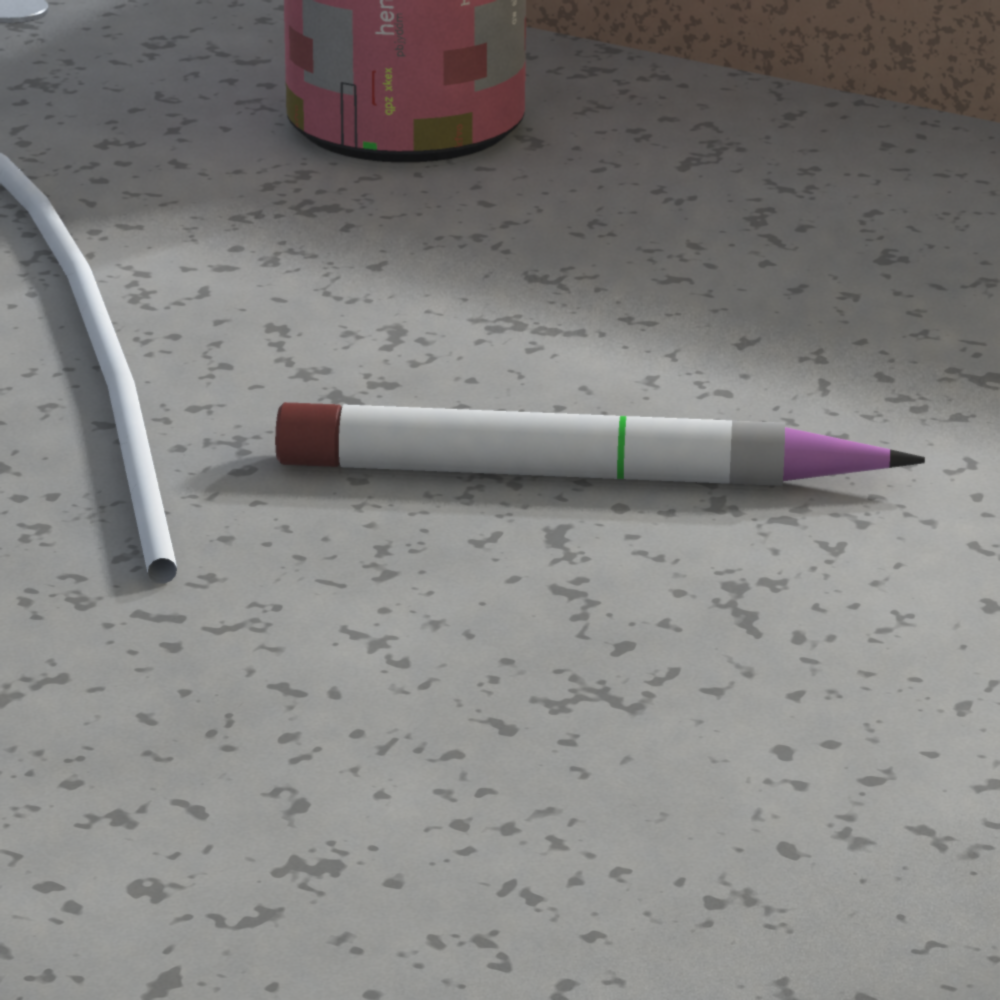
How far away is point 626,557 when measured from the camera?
2.277 ft

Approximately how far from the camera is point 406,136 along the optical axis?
2.910 ft

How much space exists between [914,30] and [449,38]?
0.458 ft

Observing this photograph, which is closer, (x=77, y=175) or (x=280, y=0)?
(x=77, y=175)

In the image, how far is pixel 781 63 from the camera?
95.5 cm

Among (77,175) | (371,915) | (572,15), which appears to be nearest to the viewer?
(371,915)

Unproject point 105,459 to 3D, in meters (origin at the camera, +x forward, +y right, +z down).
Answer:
(0.733, -0.087, -0.009)

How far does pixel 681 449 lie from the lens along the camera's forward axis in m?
0.717

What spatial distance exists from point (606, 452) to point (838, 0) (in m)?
0.265

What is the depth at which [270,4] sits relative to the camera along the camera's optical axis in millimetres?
1012

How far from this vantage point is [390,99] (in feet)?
2.895

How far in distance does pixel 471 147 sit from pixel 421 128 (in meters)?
0.016

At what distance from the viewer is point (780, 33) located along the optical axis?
3.120 ft

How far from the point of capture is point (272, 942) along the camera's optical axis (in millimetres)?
568

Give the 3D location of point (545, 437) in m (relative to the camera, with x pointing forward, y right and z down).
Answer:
(0.719, 0.010, -0.014)

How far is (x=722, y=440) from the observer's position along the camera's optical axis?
71.7 cm

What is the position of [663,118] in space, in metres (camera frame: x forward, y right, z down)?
(0.926, 0.046, -0.107)

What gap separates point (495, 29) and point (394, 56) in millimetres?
29

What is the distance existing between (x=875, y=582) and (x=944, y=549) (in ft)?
0.072

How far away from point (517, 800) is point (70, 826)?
8.2cm

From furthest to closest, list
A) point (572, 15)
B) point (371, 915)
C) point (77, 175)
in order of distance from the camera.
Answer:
point (572, 15) → point (77, 175) → point (371, 915)

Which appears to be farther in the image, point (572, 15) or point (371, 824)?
point (572, 15)

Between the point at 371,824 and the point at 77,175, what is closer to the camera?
the point at 371,824
